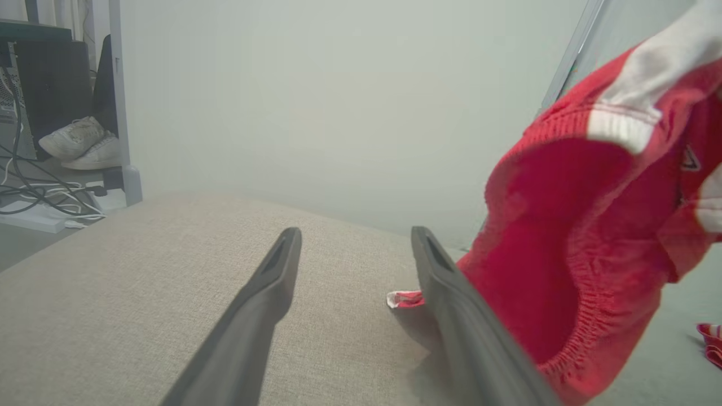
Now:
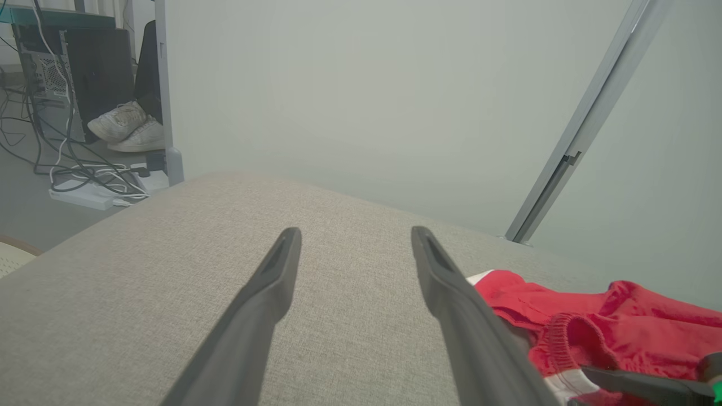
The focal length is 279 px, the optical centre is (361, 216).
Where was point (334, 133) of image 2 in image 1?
[300, 150]
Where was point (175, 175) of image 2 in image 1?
[133, 194]
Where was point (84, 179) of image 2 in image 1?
[33, 200]
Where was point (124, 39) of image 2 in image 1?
[81, 51]
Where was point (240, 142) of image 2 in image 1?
[202, 160]
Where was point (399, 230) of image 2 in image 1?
[362, 249]
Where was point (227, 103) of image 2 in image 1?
[188, 119]
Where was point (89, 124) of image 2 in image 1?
[40, 141]
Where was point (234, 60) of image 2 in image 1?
[195, 76]
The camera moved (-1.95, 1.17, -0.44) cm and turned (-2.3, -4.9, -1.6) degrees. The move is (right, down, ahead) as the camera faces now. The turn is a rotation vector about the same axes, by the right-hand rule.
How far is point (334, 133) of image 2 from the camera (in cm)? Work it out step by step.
Match in image 1: (300, 150)
Lens distortion: small
Corrected for the turn = (300, 150) rotated by (2.3, 4.9, 1.6) degrees = (326, 138)
Parallax in x = 326 − 334 = -8 px, too small to triangulate
Depth by eye ≈ 69.2 cm
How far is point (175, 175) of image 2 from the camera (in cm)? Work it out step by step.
Match in image 1: (133, 194)
Lens distortion: small
Corrected for the turn = (133, 194) rotated by (2.3, 4.9, 1.6) degrees = (170, 179)
Parallax in x = 170 − 175 = -5 px, too small to triangulate
Depth by eye ≈ 81.3 cm
